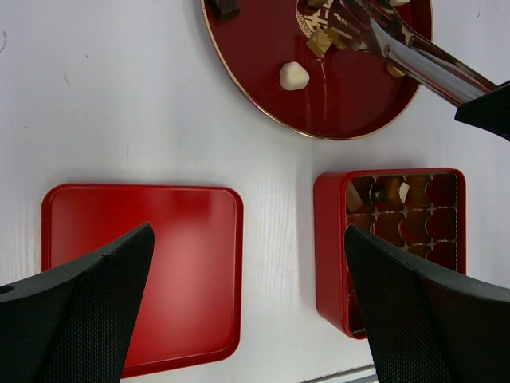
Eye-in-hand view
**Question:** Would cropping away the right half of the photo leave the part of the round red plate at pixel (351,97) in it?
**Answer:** no

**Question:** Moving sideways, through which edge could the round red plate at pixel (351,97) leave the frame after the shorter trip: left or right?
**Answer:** right

